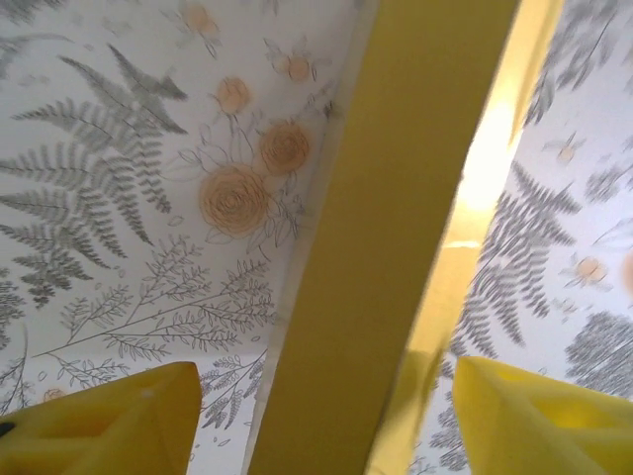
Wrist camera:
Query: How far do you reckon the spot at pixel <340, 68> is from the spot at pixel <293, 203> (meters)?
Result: 0.078
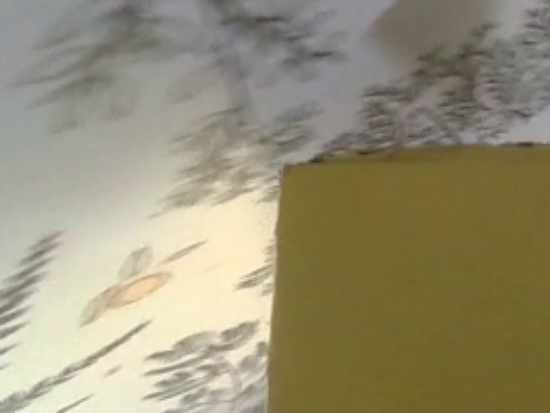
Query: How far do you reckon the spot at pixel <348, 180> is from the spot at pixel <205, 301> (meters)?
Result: 0.055
